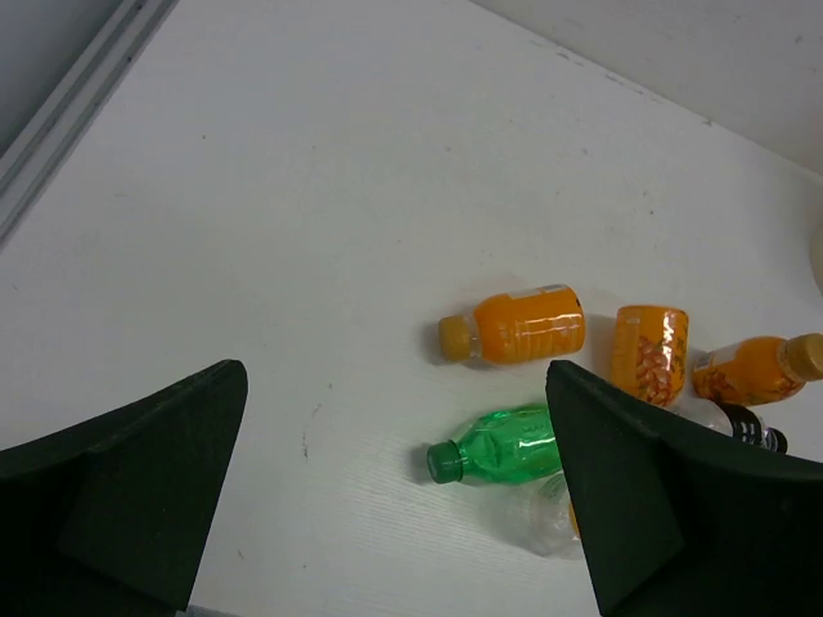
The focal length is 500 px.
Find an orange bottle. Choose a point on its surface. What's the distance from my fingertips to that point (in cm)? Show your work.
Where the fingertips would meet: at (395, 370), depth ≈ 14.9 cm
Orange bottle: at (533, 324), depth ≈ 40.8 cm
Ahead = object depth - fingertip depth = 40.8 - 14.9 = 25.9 cm
Right of the fingertips ≈ 10.1 cm
Down from the fingertips ≈ -0.9 cm
Total distance = √(ahead² + right² + down²) = √(25.9² + 10.1² + (-0.9)²) = 27.8 cm
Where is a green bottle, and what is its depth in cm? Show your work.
Pixel: (509, 449)
Edge pixels: (484, 416), (497, 482)
Size in the image = √((497 - 484)² + (482 - 416)²) = 67 px
True size ≈ 5.1 cm
Depth = focal length · true size / size in the image = 500 · 5.1 / 67 = 38.1 cm
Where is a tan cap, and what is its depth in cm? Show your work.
Pixel: (801, 346)
Edge pixels: (804, 336), (804, 379)
Size in the image = 379 - 336 = 43 px
True size ≈ 3.8 cm
Depth = focal length · true size / size in the image = 500 · 3.8 / 43 = 44.2 cm
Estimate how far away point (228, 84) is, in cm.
48.0
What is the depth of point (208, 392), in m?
0.124
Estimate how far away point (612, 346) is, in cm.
50.3
